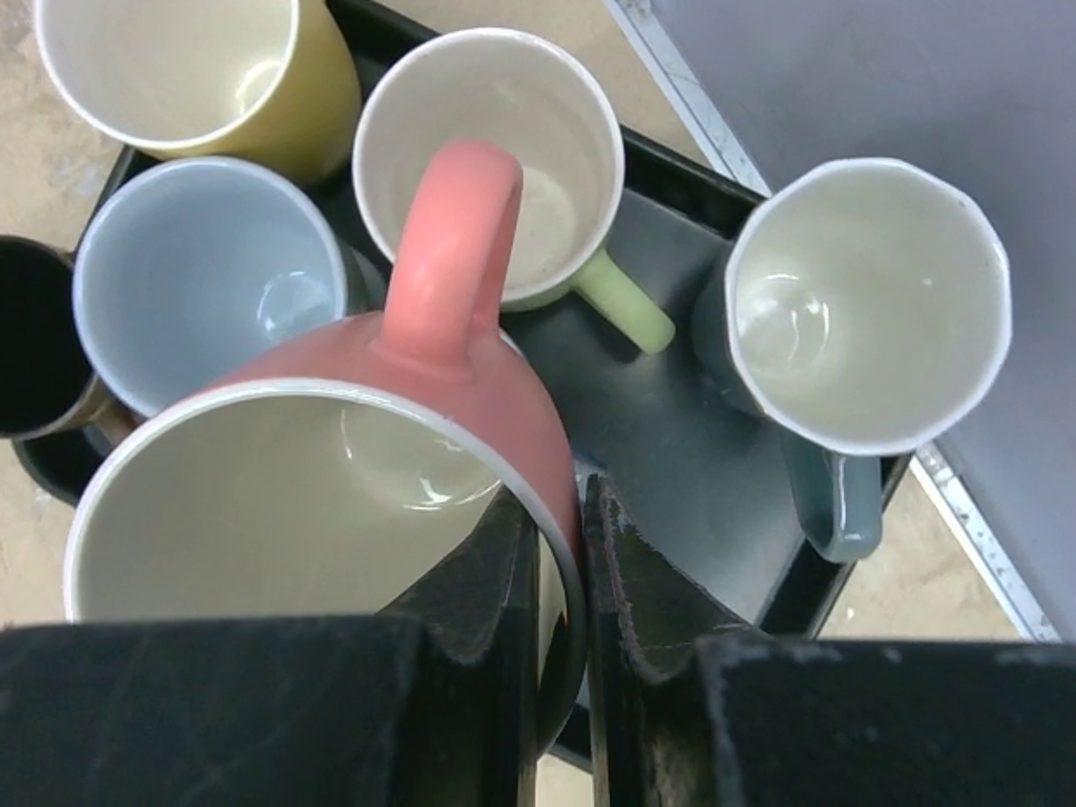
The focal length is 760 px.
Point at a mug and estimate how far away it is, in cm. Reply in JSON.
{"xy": [196, 61], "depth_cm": 28.4}
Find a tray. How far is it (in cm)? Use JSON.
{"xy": [687, 452], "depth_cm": 32.5}
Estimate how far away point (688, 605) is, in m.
0.084
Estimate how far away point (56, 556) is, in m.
0.335
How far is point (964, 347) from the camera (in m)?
0.220
